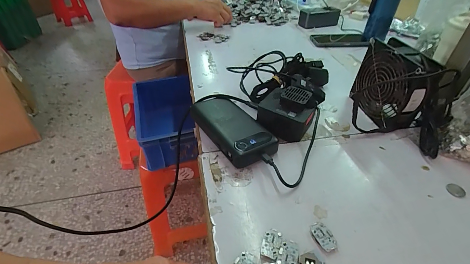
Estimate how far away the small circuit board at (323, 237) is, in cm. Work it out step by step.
Endpoints: (313, 223), (333, 250)
Real size ~ 3.5 cm
Size in pixels = sqrt((333 - 313)**2 + (250 - 223)**2) = 34 px
Focal length ~ 250 px
Depth = focal length * real size / size in pixels = 250 * 3.5 / 34 = 25.7 cm
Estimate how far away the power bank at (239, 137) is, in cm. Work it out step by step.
Endpoints: (207, 99), (260, 160)
Real size ~ 12.4 cm
Size in pixels = sqrt((260 - 207)**2 + (160 - 99)**2) = 81 px
Depth = focal length * real size / size in pixels = 250 * 12.4 / 81 = 38.3 cm
